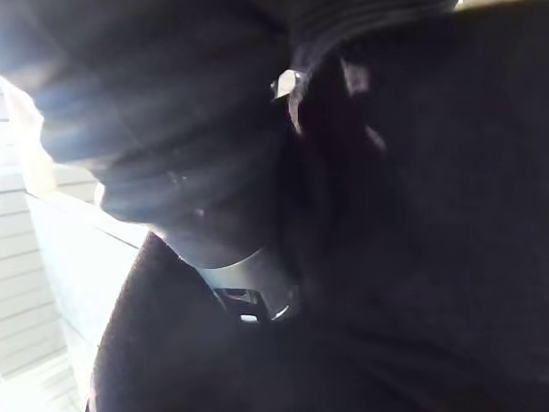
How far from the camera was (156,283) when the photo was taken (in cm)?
8.9

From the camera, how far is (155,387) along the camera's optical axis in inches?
3.33

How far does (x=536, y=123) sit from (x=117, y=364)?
143mm

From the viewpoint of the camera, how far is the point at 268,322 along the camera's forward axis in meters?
0.089

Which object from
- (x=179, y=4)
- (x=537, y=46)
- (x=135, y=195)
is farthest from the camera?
(x=537, y=46)

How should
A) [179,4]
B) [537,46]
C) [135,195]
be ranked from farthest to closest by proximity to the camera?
[537,46] → [135,195] → [179,4]

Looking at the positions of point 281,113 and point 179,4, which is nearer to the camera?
point 179,4

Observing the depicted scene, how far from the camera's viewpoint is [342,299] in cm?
8.9

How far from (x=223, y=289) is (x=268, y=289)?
0.014 meters

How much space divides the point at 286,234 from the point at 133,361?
0.197 ft

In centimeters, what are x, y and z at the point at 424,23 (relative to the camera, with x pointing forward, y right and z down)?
(10.4, 5.2, -6.4)

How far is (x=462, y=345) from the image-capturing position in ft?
0.337

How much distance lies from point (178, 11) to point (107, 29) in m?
0.011

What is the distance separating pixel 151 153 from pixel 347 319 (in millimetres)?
70

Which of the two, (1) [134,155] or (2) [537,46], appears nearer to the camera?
(1) [134,155]

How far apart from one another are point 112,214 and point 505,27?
125mm

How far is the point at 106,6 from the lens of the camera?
42 millimetres

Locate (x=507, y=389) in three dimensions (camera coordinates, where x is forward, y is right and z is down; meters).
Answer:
(0.073, 0.061, 0.048)

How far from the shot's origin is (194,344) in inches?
3.52

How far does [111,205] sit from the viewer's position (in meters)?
0.068

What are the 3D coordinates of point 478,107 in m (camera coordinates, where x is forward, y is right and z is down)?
(0.085, 0.059, -0.028)

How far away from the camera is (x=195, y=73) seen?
0.052 metres

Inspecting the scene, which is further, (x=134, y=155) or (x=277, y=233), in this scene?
(x=277, y=233)
